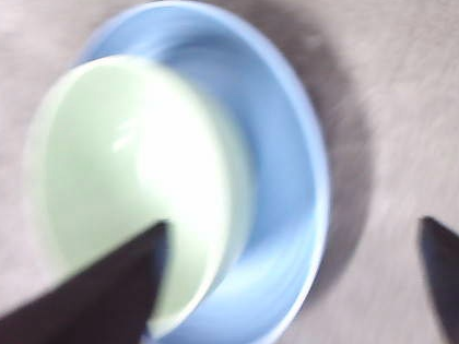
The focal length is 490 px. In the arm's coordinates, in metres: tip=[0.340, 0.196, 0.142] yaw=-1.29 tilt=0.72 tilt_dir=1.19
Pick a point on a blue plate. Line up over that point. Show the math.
Blue plate: pixel (209, 44)
Where the gripper would land: (441, 195)
Offset right in the image: about -0.124 m
Offset up in the image: about 0.076 m
Image right, in the arm's axes = (cos(yaw), sin(yaw)) = (cos(-1.29), sin(-1.29)) = (0.277, -0.961)
Image up, in the arm's axes = (-sin(yaw), cos(yaw)) = (0.961, 0.277)
Move = offset right * image right + offset up * image up = -0.124 * (0.277, -0.961) + 0.076 * (0.961, 0.277) = (0.039, 0.140) m
Goal = tip + move = (0.340, 0.196) + (0.039, 0.140) = (0.379, 0.336) m
Distance to move = sqrt(0.039^2 + 0.140^2) = 0.145 m
Lined up already (within 0.02 m)? 0.145 >= 0.02, so no
